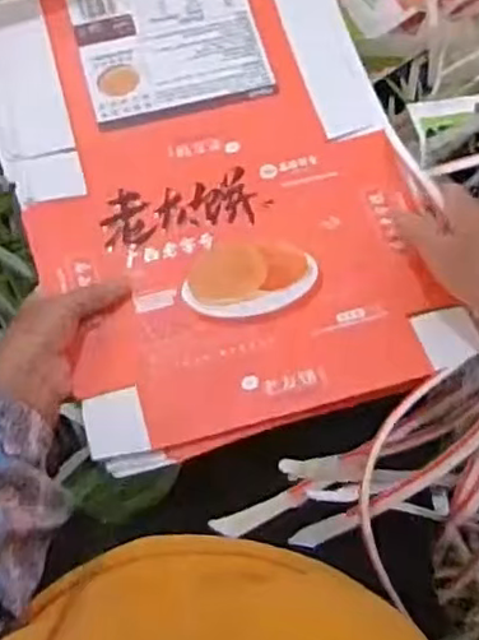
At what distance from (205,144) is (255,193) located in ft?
0.212

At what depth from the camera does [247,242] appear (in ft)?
2.004

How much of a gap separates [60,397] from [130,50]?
33.3 centimetres

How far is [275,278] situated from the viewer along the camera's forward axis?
599mm

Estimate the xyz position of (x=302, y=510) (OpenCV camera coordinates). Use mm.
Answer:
(41, 126, 514)

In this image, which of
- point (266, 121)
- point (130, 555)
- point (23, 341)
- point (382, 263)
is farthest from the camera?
point (266, 121)

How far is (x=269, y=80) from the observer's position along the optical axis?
68.8cm

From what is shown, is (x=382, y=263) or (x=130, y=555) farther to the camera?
(x=382, y=263)

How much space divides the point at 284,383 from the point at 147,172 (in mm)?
215

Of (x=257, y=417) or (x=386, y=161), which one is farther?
(x=386, y=161)

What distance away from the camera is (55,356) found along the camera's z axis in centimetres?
55.1

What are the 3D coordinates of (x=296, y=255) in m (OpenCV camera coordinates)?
(0.044, -0.050, 0.606)

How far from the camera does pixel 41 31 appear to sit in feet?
2.261

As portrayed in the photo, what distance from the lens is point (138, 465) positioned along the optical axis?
0.532 meters

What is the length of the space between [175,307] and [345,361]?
0.132 m

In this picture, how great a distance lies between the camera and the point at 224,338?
574mm

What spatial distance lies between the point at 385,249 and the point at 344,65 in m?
0.190

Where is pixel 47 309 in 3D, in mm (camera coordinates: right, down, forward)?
(-141, -8, 567)

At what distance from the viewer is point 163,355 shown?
0.564 m

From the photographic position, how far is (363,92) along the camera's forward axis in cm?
68.4

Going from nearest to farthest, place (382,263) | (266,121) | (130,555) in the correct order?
(130,555)
(382,263)
(266,121)

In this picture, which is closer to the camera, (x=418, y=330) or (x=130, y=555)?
(x=130, y=555)

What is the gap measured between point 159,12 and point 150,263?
0.257m
